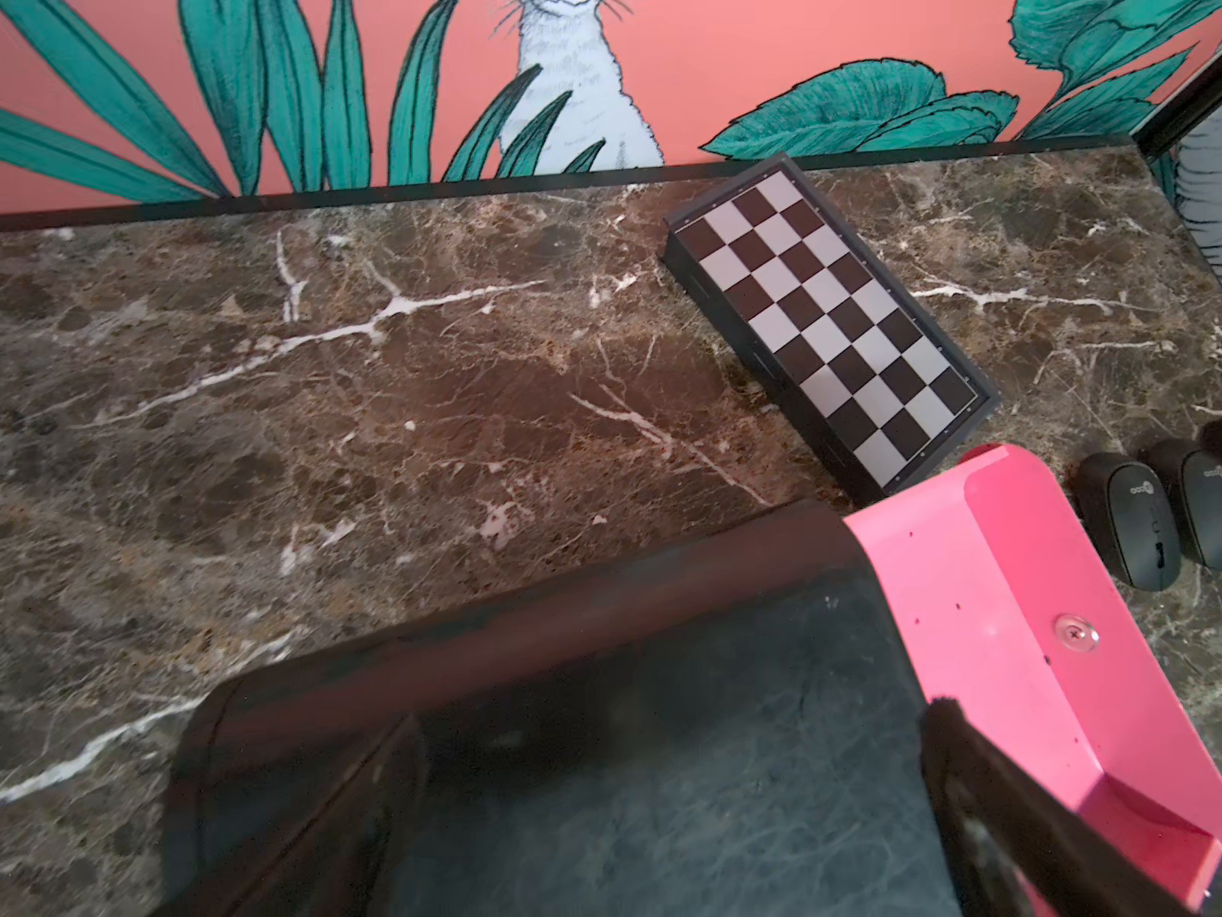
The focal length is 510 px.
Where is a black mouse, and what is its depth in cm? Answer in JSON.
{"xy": [1117, 488], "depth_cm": 37.6}
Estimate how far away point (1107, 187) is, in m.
0.522
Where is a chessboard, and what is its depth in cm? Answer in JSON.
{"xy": [877, 390], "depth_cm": 35.7}
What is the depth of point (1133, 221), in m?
0.512
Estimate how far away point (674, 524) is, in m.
0.342
